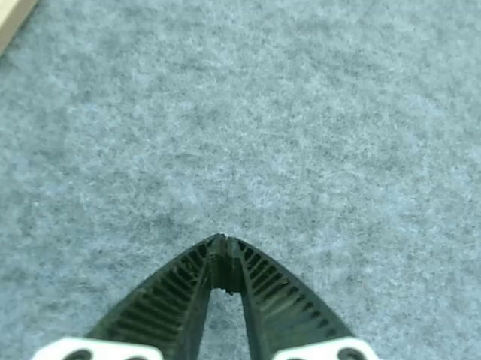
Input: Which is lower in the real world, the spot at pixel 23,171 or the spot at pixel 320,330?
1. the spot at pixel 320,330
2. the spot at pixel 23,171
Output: 2
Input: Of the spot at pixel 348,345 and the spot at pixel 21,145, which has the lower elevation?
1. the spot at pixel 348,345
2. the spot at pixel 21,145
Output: 2
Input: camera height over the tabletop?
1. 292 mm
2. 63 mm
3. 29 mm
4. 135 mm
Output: 4
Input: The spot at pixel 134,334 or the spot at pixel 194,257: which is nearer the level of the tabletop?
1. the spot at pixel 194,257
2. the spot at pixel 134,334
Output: 1
